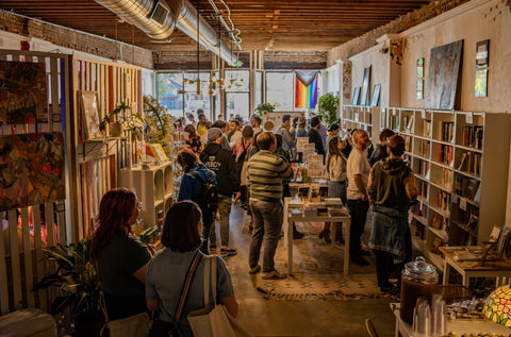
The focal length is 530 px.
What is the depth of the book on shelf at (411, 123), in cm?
841.4
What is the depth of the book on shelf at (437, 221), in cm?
722.7
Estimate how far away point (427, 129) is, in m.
7.734
